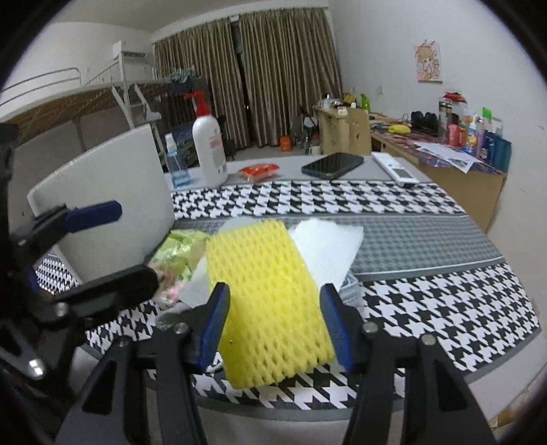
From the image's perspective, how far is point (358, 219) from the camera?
26.9 centimetres

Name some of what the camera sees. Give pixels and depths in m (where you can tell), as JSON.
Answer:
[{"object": "yellow foam net", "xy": [269, 301]}, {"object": "curtains", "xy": [273, 75], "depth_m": 2.867}, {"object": "counter", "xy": [444, 308], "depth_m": 0.140}]

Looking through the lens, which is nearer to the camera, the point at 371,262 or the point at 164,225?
the point at 371,262

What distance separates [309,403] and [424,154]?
0.72 metres

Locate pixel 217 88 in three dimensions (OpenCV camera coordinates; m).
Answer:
(-1.014, -2.599, 3.011)

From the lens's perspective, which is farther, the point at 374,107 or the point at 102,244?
the point at 374,107

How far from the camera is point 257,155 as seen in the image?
326.0cm

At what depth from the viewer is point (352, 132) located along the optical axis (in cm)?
106.7

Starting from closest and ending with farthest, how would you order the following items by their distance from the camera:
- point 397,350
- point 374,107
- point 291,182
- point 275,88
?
1. point 397,350
2. point 291,182
3. point 374,107
4. point 275,88

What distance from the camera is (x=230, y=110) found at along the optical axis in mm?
3270

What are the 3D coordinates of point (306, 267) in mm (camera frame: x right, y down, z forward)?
(22, 23, 140)

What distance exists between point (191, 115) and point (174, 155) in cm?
379.6

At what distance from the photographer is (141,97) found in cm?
151.6

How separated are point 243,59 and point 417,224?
399.0 cm

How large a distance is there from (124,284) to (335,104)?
302.0 cm

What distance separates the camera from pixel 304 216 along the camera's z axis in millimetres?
288

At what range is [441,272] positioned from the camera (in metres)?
0.17

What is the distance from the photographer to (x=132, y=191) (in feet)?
0.69
